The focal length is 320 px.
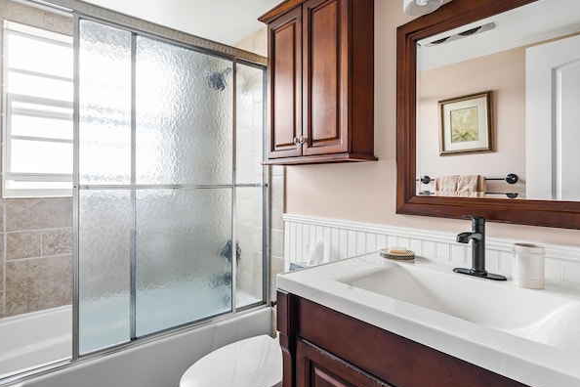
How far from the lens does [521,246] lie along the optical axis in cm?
89

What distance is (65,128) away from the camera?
2.28 meters

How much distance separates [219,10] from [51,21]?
3.95ft

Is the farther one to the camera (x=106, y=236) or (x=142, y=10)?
(x=142, y=10)

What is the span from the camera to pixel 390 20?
1387 millimetres

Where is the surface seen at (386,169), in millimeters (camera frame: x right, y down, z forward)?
(428, -107, 1418)

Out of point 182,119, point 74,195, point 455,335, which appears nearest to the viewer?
point 455,335

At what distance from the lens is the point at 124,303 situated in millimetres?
1562

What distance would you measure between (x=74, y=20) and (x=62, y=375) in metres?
1.57

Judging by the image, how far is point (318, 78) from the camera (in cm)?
146

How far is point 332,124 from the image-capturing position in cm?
141

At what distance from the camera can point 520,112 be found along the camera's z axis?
1023mm

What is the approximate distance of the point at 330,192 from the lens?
1.68 m

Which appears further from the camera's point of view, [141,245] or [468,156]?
[141,245]

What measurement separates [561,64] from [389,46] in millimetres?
641

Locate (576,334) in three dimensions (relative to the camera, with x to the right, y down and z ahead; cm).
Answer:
(58, 28, 65)

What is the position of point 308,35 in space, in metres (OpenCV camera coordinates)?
(0.09, -0.75, 1.50)

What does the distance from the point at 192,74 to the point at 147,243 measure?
3.14 ft

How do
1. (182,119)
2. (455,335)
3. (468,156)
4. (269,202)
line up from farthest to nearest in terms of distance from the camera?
(269,202) → (182,119) → (468,156) → (455,335)

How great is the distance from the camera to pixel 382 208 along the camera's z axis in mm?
1437

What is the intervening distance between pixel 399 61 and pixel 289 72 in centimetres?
54

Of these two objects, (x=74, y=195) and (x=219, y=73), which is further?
(x=219, y=73)

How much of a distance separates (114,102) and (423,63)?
1.42 meters
